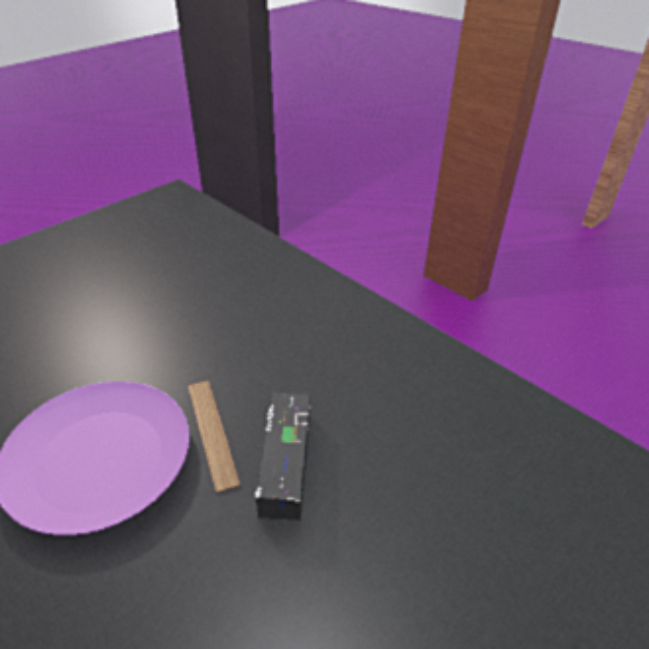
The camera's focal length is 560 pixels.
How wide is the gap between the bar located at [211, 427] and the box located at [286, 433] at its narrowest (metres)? 0.026 metres
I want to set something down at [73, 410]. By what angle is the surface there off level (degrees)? 26°
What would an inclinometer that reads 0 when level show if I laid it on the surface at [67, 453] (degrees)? 0°
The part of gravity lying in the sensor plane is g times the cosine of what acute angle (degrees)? 40°
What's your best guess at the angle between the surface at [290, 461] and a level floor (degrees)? 0°
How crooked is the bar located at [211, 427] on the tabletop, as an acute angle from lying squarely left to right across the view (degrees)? 69°
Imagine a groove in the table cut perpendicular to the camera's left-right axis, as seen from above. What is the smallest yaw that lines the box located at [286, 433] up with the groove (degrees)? 2°
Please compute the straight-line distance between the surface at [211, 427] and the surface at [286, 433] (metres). 0.112 metres
